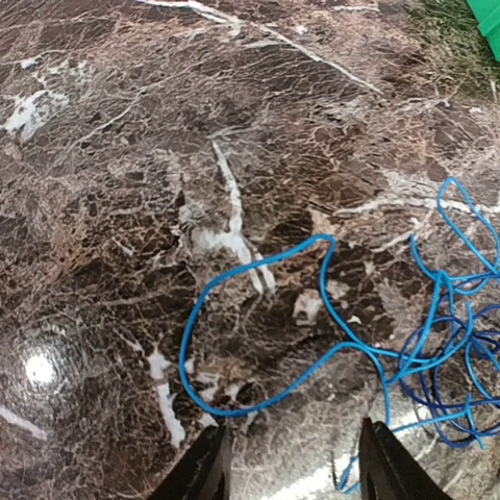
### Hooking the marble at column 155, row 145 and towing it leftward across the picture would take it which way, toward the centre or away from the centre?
Away from the centre

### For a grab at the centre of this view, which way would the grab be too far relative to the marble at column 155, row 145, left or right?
Right

